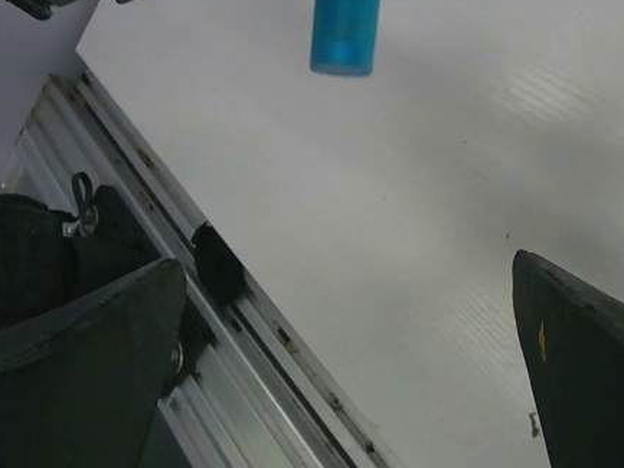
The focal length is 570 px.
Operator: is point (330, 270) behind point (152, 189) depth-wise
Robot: No
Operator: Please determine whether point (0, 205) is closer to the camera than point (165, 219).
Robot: Yes
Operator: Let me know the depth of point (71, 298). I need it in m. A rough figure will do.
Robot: 0.41
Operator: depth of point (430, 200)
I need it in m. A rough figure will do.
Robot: 0.32
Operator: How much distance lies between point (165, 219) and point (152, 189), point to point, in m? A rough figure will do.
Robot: 0.04
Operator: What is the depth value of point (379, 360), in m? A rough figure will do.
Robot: 0.33
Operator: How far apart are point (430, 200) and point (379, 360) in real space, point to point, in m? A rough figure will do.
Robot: 0.10
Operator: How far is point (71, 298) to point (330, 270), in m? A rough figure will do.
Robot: 0.18
